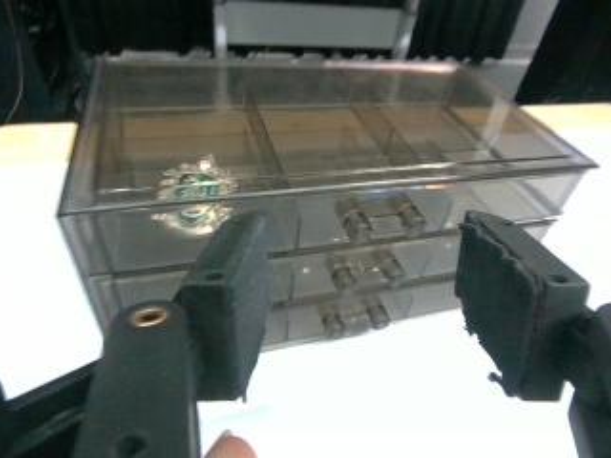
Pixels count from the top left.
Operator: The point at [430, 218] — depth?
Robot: It's 18.9cm away.
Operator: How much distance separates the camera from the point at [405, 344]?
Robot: Somewhere near 23.2cm.
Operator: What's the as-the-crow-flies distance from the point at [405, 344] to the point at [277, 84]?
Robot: Approximately 17.4cm.
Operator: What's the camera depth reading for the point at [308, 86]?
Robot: Roughly 26.6cm.
